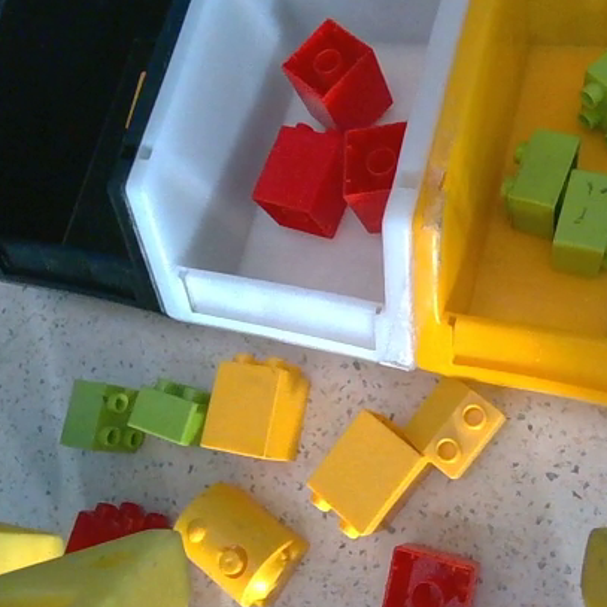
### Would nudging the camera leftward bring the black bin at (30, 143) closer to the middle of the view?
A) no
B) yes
B)

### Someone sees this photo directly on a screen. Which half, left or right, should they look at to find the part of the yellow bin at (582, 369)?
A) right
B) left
A)

